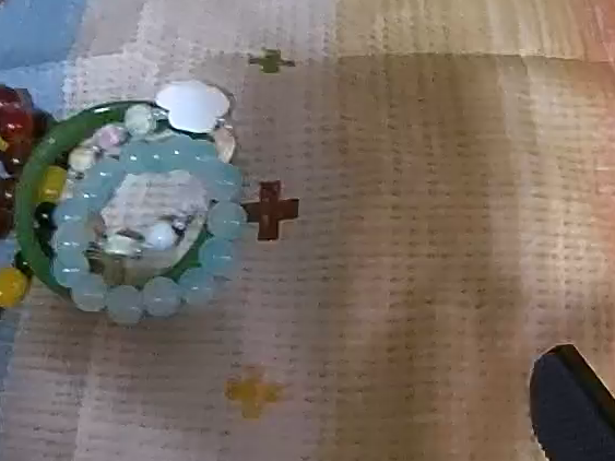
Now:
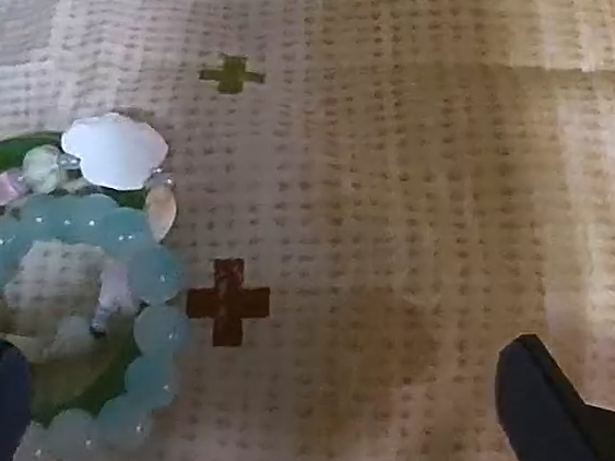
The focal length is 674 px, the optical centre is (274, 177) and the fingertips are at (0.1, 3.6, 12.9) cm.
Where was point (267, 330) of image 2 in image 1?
[297, 226]
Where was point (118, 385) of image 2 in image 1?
[194, 260]
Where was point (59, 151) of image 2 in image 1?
[153, 106]
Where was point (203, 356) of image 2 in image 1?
[251, 248]
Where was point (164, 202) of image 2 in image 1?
[227, 140]
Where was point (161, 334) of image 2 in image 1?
[227, 220]
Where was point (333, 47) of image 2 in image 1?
[343, 43]
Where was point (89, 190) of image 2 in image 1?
[173, 134]
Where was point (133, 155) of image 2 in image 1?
[209, 106]
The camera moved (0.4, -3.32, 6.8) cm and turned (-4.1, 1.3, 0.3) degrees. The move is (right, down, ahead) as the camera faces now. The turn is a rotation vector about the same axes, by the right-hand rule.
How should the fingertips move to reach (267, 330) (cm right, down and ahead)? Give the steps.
Match in image 1: (297, 226)
Lens distortion: small
Without the rotation = (297, 226) rotated by (4.1, -1.3, -0.3) degrees = (282, 178)
Shift in y = 178 − 330 = -152 px
Pixels from centre = 178 − 177 = 1 px
Depth = (focal length × move down − pixels from centre × move ahead) ÷ shift = (674 × (-3.32) − 1 × 6.8) ÷ (-152) = (-2237.68 − 6.8) ÷ (-152) = -2244.48 ÷ (-152) = 14.8 cm
Right of the camera = (x − centre x) × depth ÷ focal length = (267 − 274) × 14.8 ÷ 674 = -0.2 cm
Down from the camera = (y − centre y) × depth ÷ focal length = (330 − 177) × 14.8 ÷ 674 = 3.4 cm
Offset = (right, down, depth) − fingertips = (-0.2, 3.4, 14.8) − (0.1, 3.6, 12.9) = (-0.3, -0.2, 1.9) cm
If I closed now, would that point be between the fingertips? no
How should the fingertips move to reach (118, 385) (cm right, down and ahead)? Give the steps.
Match in image 1: (194, 260)
Lens distortion: large, but it has little effect on this depth
Without the rotation = (194, 260) rotated by (4.1, -1.3, -0.3) degrees = (179, 212)
Shift in y = 212 − 385 = -173 px
Pixels from centre = 212 − 177 = 35 px
Depth = (focal length × move down − pixels from centre × move ahead) ÷ shift = (674 × (-3.32) − 35 × 6.8) ÷ (-173) = (-2237.68 − 238) ÷ (-173) = -2475.68 ÷ (-173) = 14.3 cm
Right of the camera ≈ -3.5 cm
Down from the camera ≈ 4.6 cm
Offset = (right, down, depth) − fingertips = (-3.5, 4.6, 14.3) − (0.1, 3.6, 12.9) = (-3.6, 1.0, 1.4) cm
If I closed now, would that point be between the fingertips? maybe
